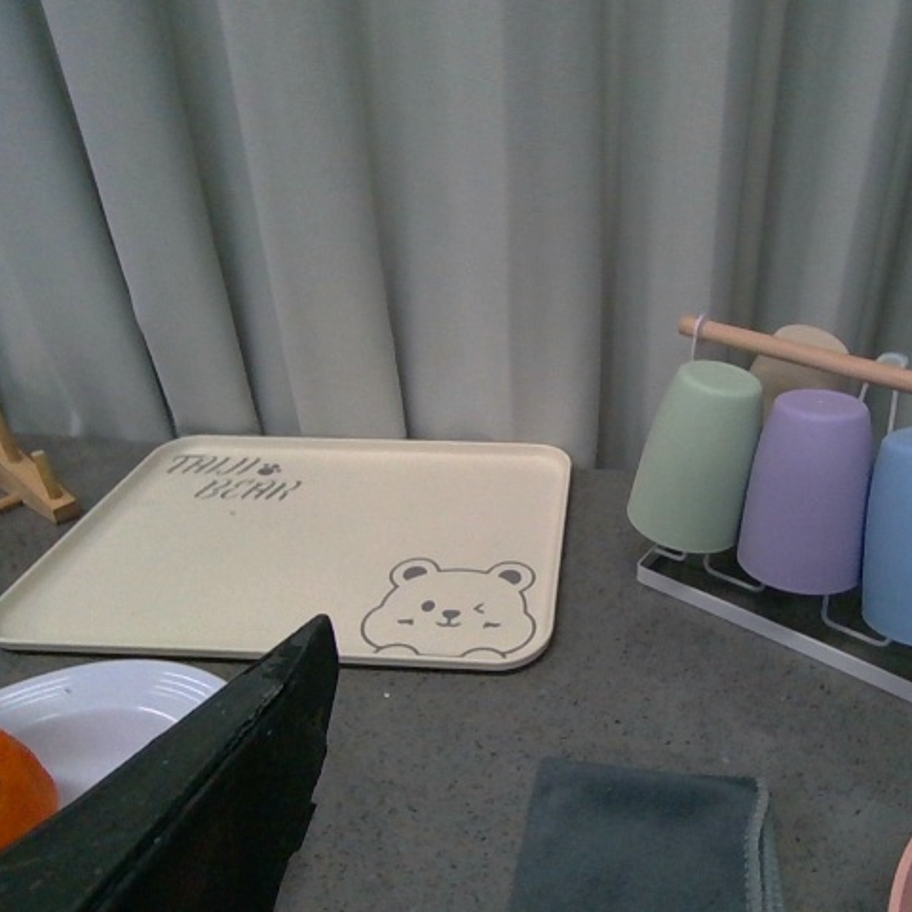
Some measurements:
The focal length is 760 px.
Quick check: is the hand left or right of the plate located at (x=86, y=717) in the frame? right
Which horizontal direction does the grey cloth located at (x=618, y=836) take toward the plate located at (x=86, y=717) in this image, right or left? left
